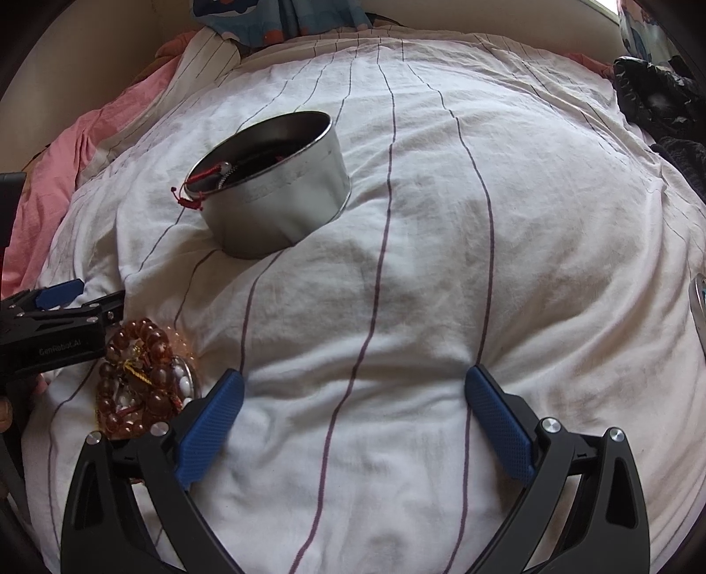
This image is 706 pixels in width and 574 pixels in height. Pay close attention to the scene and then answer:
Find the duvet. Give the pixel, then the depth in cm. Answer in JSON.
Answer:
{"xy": [441, 265], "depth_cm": 11.0}

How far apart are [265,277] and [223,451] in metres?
0.078

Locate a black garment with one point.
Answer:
(653,97)

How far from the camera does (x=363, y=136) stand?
19.2 cm

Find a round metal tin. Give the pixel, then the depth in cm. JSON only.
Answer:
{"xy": [274, 186], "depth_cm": 11.3}

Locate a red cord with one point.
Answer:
[191,202]

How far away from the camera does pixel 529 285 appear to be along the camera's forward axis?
0.102m

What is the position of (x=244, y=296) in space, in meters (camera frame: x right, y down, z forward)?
(-0.049, 0.000, 0.113)

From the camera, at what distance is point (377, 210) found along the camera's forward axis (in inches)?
5.34

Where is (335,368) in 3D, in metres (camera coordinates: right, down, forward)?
(-0.007, 0.027, 0.101)

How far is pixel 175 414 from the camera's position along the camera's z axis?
90mm

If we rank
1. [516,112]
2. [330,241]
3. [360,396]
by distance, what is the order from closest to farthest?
[360,396], [330,241], [516,112]

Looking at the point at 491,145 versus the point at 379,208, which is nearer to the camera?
the point at 379,208

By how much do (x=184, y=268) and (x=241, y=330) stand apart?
0.204ft

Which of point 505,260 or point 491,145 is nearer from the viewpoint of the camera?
point 505,260

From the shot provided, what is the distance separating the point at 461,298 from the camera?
0.106 meters

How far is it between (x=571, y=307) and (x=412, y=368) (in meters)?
0.081

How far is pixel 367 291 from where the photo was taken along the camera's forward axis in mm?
110

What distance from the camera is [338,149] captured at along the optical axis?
0.139 meters

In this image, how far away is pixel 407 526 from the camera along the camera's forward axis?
0.064m

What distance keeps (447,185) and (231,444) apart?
0.533 feet
